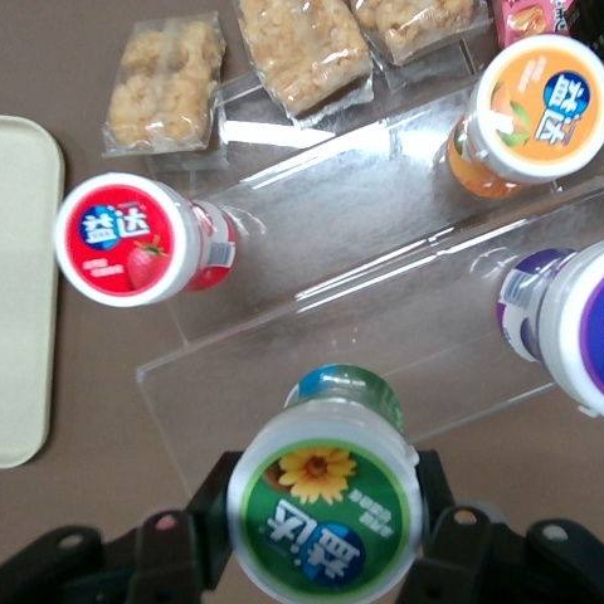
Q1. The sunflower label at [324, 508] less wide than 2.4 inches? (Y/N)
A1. Y.

